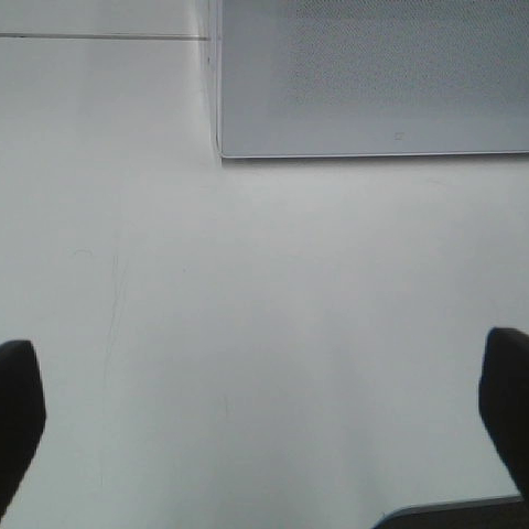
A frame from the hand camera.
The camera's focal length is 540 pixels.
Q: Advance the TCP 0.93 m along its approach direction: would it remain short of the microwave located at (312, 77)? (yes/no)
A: No
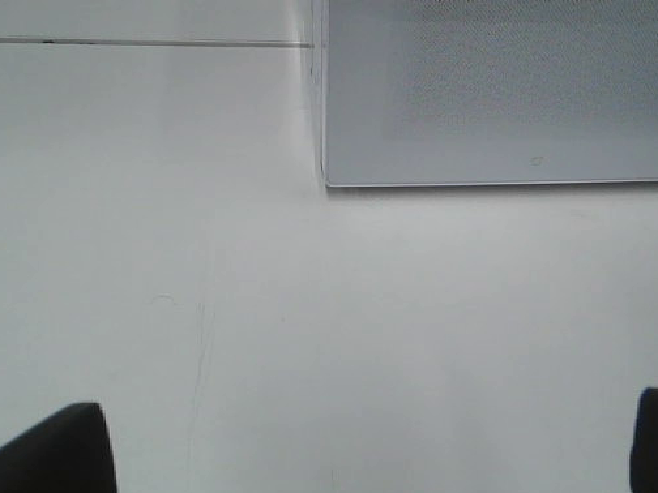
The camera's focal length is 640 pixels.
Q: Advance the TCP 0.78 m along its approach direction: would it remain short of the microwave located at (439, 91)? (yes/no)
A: No
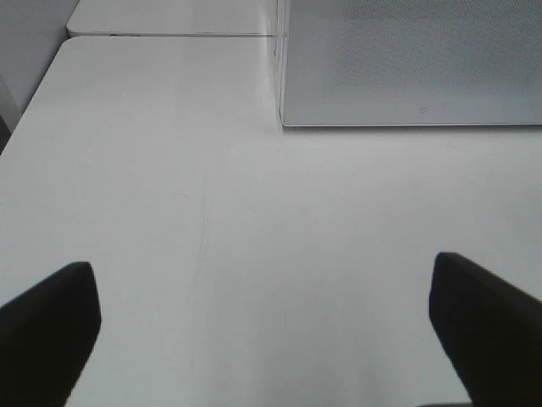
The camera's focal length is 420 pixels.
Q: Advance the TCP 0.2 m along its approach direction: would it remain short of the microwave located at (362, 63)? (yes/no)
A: Yes
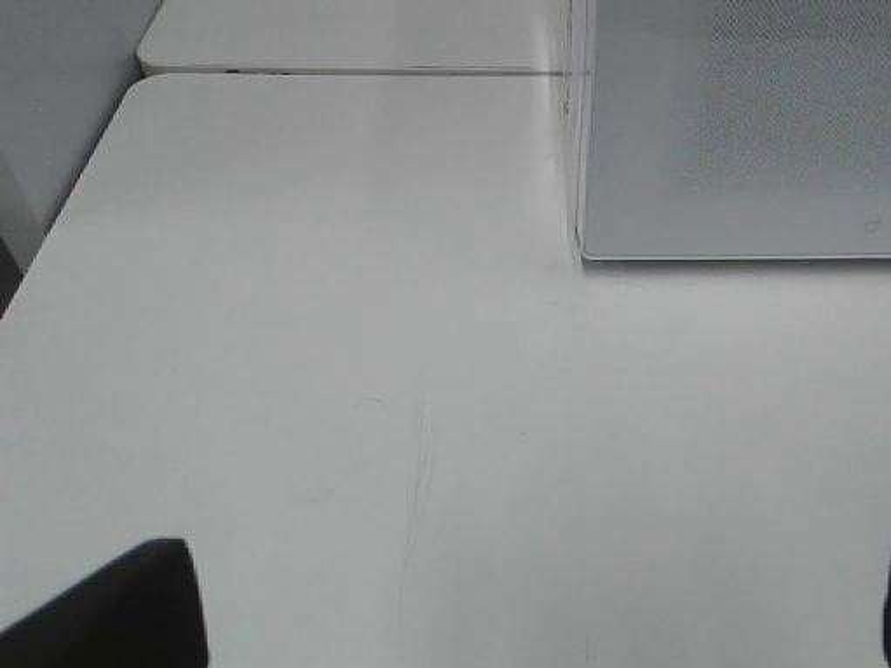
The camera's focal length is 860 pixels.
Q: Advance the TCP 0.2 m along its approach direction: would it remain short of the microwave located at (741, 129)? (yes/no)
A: Yes
